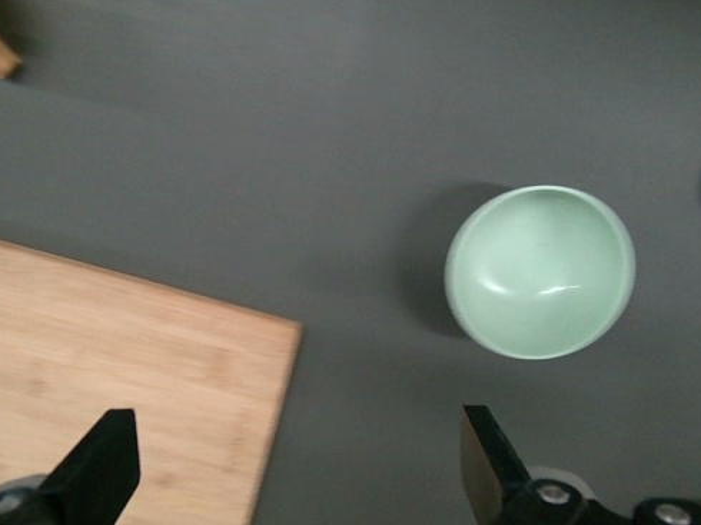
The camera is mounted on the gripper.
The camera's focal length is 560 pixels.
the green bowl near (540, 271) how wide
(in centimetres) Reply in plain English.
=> About 14 centimetres, judging by the image.
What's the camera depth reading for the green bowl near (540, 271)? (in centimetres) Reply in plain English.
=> 46 centimetres.
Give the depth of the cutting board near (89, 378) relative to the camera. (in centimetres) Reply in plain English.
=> Looks like 49 centimetres.
